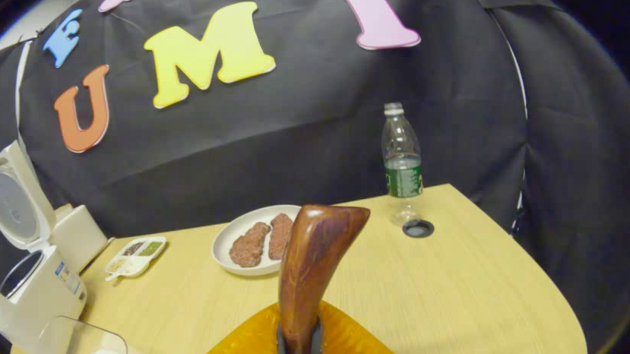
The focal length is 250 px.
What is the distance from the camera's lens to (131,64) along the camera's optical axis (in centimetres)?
51.1

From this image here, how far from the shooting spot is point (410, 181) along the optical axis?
0.387m

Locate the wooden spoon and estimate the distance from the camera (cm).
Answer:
[311, 263], 8.0 cm

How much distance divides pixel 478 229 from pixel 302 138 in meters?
0.459

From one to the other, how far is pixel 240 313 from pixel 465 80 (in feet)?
2.708

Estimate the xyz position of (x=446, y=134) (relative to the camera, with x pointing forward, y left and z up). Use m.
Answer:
(0.623, -0.378, 0.152)

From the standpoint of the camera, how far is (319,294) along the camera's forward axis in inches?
3.24

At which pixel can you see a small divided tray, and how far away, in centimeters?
[136, 254], 44.5 centimeters

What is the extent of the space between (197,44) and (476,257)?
820 mm

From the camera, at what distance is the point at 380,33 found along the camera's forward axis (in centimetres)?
52.1

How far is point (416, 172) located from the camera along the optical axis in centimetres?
38.5

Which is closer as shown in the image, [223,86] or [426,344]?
[426,344]

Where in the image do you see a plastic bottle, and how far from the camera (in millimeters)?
[402, 161], 382 millimeters

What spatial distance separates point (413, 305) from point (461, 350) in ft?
0.315

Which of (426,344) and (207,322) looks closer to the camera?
(426,344)

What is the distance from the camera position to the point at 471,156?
64.5cm

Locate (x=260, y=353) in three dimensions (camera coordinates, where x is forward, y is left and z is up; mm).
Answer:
(69, 20, -76)

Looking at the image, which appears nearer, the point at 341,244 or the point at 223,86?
the point at 341,244

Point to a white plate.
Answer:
(223, 258)

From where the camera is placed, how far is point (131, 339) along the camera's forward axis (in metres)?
0.206

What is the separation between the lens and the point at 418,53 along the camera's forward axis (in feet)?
1.789
